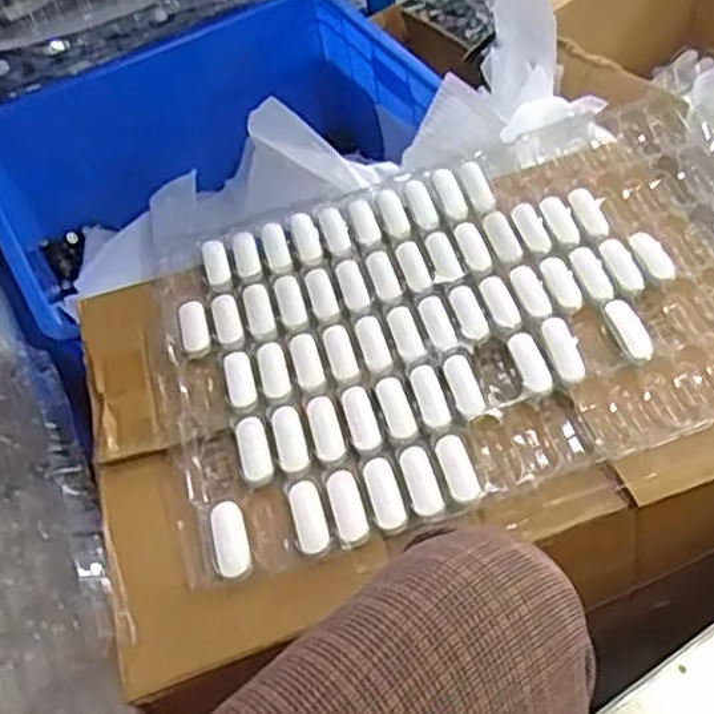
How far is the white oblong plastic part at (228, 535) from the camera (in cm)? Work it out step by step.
Edge pixels: (225, 501), (235, 578)
True span ~ 6.0 cm
Span in pixels = sqrt((235 - 225)**2 + (578 - 501)**2) = 78 px
Focal length ~ 790 px
Distance from the camera = focal length * true span / span in pixels = 790 * 6.0 / 78 = 60.8 cm
